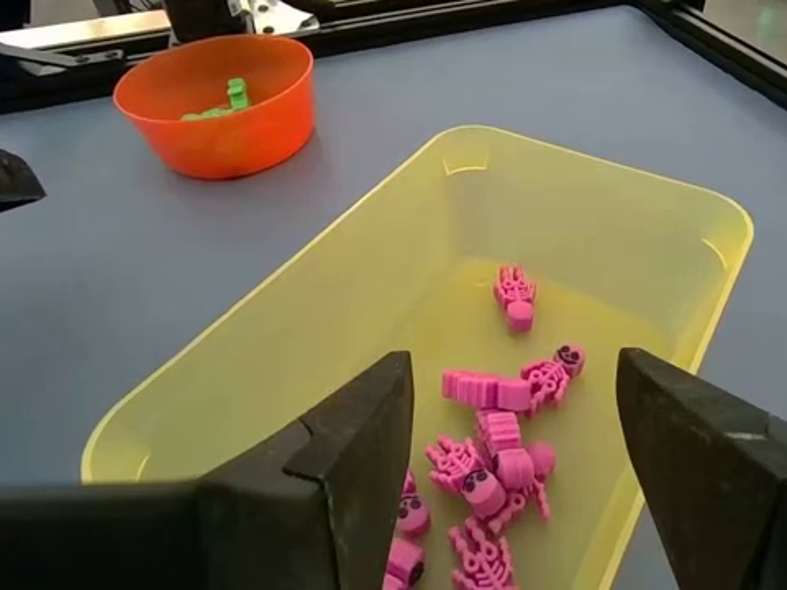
the spot where the orange bowl at (227, 146) is: what camera-relative move (left/right, up/down, forward/back) gets the tiny pink plastic skeleton at (515, 292) there?
(A) 160 millimetres to the left, 85 millimetres up, 72 millimetres forward
(B) 160 millimetres to the left, 85 millimetres down, 72 millimetres forward
(C) 160 millimetres to the right, 85 millimetres down, 72 millimetres forward
(D) 160 millimetres to the right, 85 millimetres up, 72 millimetres forward
=> (A)
In image coordinates, must the orange bowl at (227, 146) move up or down to reach the yellow tray at (627, 240)?
(A) down
(B) up
=> (A)
In comparison with the orange bowl at (227, 146), is the yellow tray at (627, 240) positioned left or right in the photo?
(A) left
(B) right
=> (B)
Suppose the fingers open to 170 millimetres. Is the orange bowl at (227, 146) too wide to slip between them?
(A) Yes
(B) No
=> (B)
